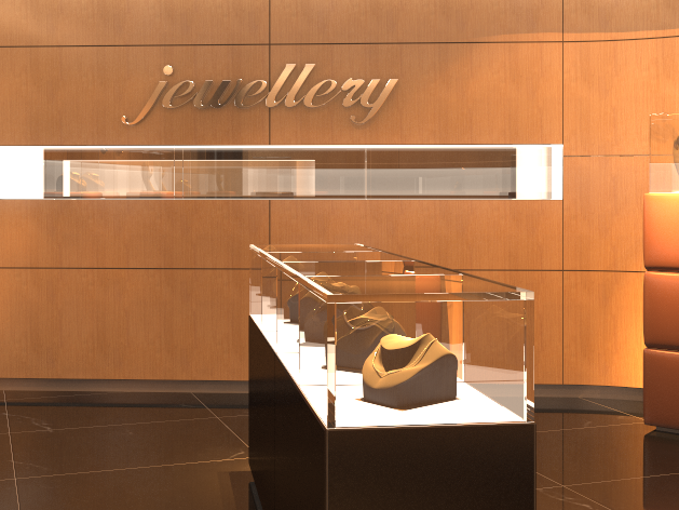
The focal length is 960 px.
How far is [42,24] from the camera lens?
6.99 metres

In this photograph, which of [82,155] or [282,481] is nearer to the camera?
[282,481]

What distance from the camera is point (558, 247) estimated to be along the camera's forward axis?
708cm

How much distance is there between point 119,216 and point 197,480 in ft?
8.69

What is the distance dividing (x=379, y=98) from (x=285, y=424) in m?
3.84

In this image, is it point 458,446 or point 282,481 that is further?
point 282,481

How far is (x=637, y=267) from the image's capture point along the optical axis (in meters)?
6.99

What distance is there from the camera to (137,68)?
701cm

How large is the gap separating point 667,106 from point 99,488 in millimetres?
4611

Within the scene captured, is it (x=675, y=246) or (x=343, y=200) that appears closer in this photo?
(x=675, y=246)

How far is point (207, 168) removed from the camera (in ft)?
23.2

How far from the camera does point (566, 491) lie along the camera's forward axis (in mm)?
4979

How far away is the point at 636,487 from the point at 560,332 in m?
2.16

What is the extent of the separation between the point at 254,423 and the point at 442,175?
9.43 feet

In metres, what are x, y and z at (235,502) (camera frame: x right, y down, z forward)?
(-0.50, 1.20, 4.71)

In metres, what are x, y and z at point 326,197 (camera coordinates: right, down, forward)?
(-0.10, -0.43, 7.07)

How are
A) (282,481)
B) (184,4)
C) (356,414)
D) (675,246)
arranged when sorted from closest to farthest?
(356,414) → (282,481) → (675,246) → (184,4)

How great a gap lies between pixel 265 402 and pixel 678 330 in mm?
2995

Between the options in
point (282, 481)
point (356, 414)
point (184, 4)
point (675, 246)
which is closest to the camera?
point (356, 414)

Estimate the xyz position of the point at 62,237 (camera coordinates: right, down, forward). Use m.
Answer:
(-2.08, -0.13, 7.09)

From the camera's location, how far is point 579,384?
7.14 meters

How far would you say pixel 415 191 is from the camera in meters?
7.06

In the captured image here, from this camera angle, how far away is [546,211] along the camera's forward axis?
23.2 ft
